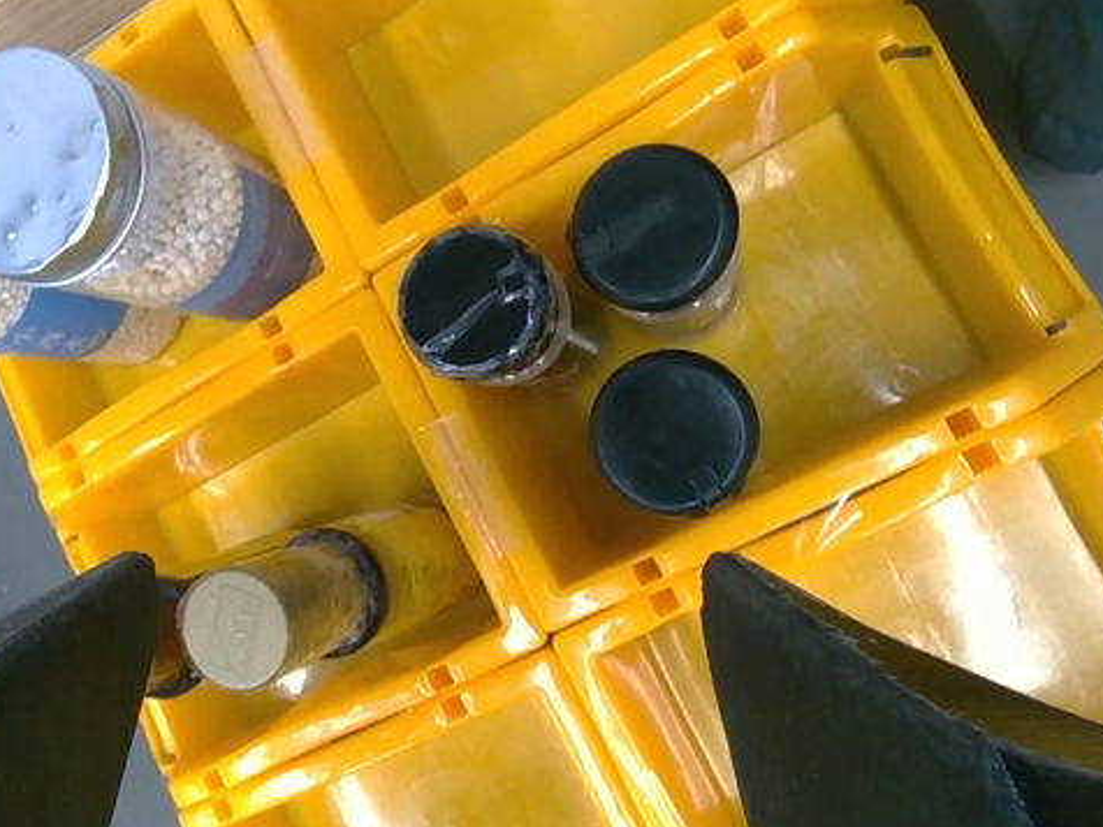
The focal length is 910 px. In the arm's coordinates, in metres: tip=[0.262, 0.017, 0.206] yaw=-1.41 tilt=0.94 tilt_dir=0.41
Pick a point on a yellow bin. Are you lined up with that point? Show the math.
Yellow bin: at (1025, 557)
Where the gripper would land if it went straight down: (586, 524)
Offset right in the image ≈ 0.136 m
Offset up in the image ≈ -0.009 m
Image right, in the arm's axes = (cos(yaw), sin(yaw)) = (cos(-1.41), sin(-1.41)) = (0.160, -0.987)
Image up, in the arm's axes = (-sin(yaw), cos(yaw)) = (0.987, 0.160)
Move = offset right × image right + offset up × image up = 0.136 × (0.160, -0.987) + (-0.009) × (0.987, 0.160) = (0.013, -0.136) m
New position = tip + move = (0.262, 0.017) + (0.013, -0.136) = (0.275, -0.119) m
Length of the move = √(0.013² + (-0.136)²) = 0.137 m
Lined up (within 0.02 m)? 0.137 ≥ 0.02, so no
